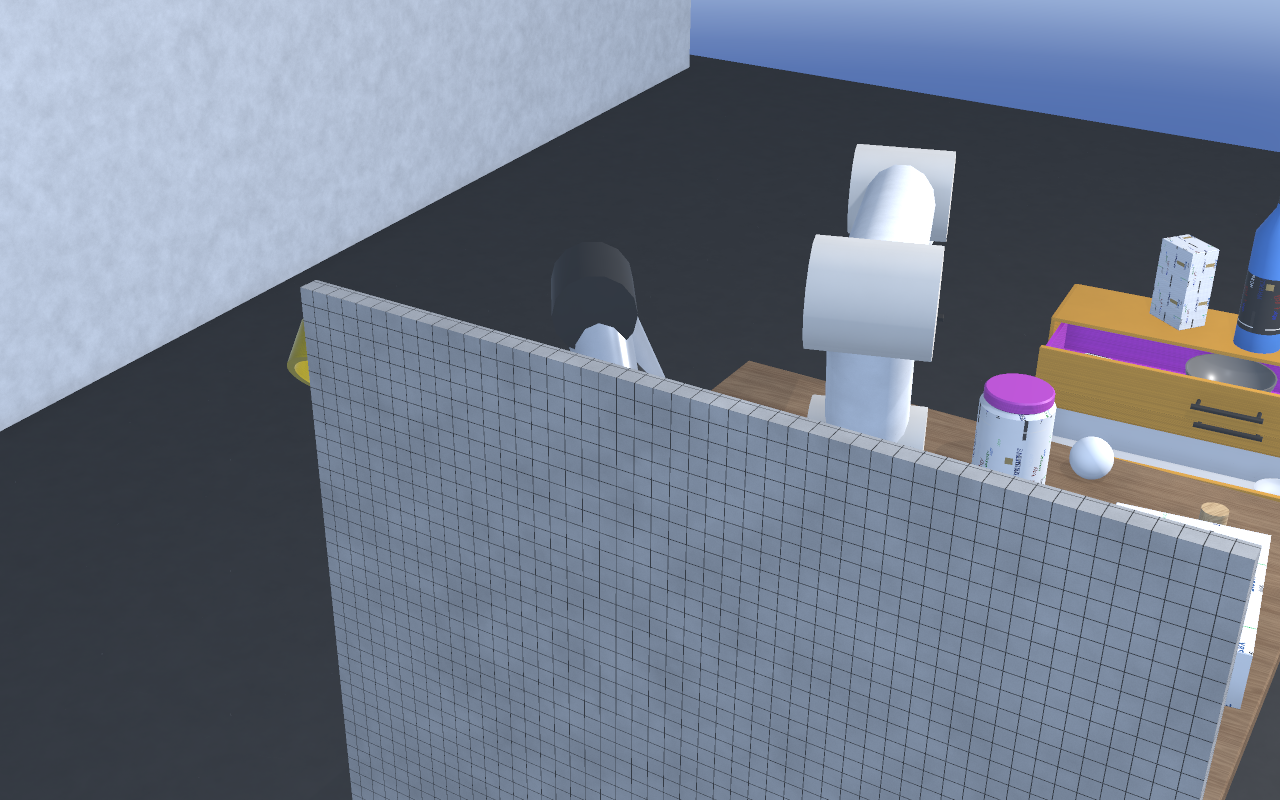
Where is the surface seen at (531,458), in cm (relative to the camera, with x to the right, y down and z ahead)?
(-9.0, 4.8, 125.8)

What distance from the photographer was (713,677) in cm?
124.7

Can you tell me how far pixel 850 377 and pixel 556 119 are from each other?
4441 millimetres

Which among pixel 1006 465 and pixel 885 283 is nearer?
pixel 885 283

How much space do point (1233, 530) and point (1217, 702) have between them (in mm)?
685

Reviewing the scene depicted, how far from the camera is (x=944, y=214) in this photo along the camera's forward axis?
1793mm

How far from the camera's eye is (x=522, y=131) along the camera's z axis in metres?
5.538

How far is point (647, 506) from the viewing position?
121.1 centimetres

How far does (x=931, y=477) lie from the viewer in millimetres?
1059

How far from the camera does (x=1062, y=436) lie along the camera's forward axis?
3.281 metres

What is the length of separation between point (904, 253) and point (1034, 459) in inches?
20.13

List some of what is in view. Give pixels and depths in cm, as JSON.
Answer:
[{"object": "jar", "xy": [1015, 426], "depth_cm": 177.1}]

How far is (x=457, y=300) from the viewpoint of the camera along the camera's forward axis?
440.6 centimetres

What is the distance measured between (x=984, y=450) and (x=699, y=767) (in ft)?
2.211

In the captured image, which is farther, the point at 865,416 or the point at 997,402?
the point at 997,402

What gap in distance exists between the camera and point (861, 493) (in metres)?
1.096

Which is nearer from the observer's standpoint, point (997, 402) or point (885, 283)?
point (885, 283)

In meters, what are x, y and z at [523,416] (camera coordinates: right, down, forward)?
(-0.095, 0.013, 1.244)
